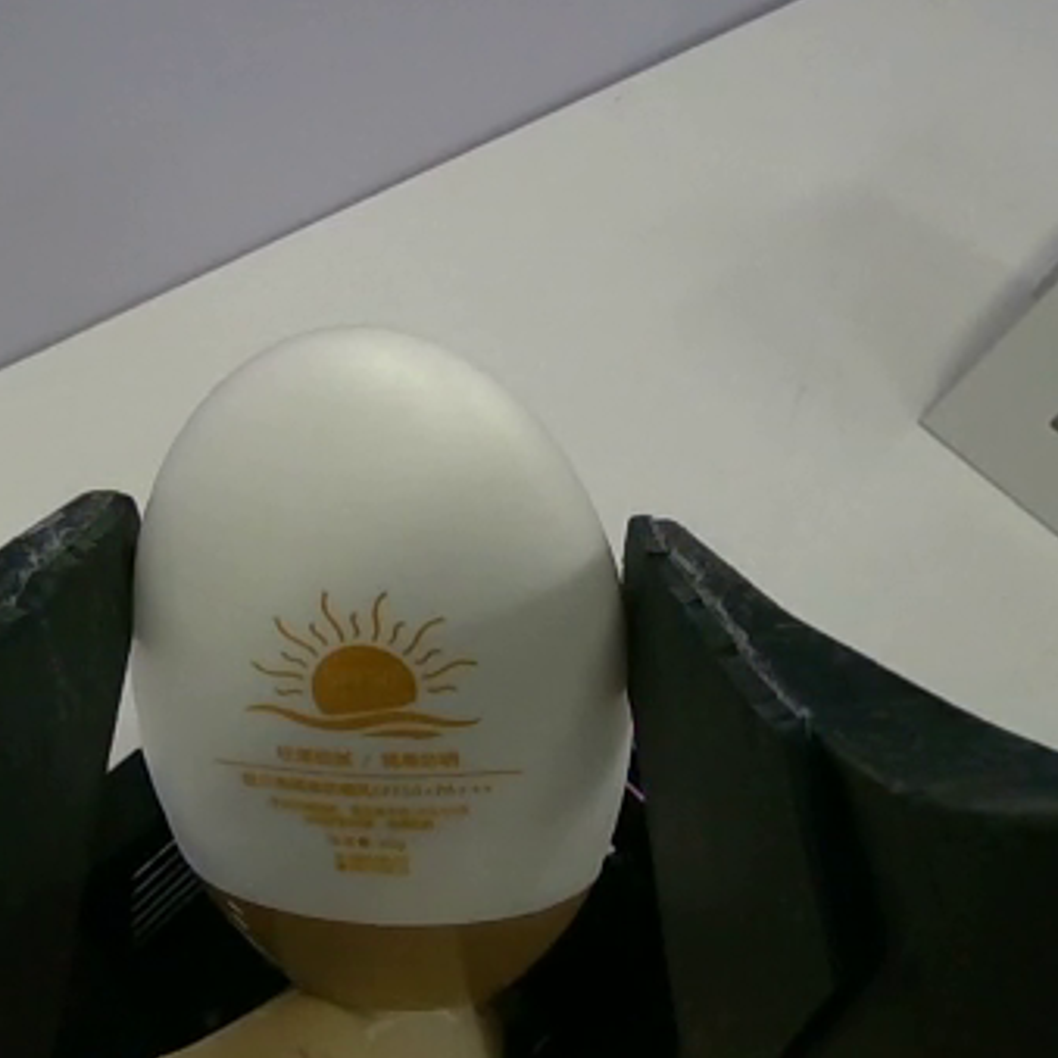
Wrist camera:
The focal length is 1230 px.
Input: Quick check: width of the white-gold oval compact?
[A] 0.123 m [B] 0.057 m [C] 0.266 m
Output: B
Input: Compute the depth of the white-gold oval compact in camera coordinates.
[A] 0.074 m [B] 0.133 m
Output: B
